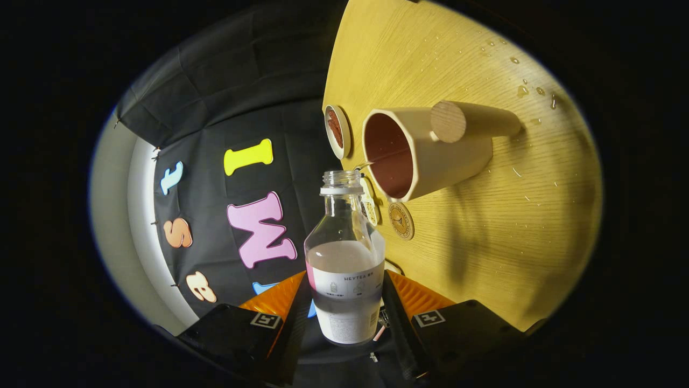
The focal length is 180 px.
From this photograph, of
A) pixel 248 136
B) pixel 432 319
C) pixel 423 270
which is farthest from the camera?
pixel 248 136

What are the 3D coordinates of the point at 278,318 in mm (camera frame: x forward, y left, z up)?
(65, 36, -69)

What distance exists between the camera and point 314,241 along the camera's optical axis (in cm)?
11.6

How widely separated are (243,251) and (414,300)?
0.819 metres

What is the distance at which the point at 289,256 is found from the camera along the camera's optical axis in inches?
27.74

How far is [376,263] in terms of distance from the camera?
10.9cm

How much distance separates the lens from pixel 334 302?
0.342ft

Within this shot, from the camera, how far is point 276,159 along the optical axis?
775mm

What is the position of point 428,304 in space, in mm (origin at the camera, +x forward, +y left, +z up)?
(82, -48, -72)

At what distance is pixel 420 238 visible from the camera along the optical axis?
0.919ft

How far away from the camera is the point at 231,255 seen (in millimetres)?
669

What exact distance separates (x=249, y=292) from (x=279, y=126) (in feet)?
3.254

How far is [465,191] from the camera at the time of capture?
0.158 metres

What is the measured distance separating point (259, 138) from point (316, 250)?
2.989ft

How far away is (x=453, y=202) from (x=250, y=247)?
2.626 feet

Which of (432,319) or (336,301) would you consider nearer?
(432,319)

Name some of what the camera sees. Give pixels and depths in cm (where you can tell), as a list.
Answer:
- pale wood-grain worktop [484, 226]: 14.0 cm
- round brown coaster [401, 220]
- white label [347, 286]: 10.1 cm
- round wooden handle [450, 122]

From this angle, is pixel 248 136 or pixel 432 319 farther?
pixel 248 136
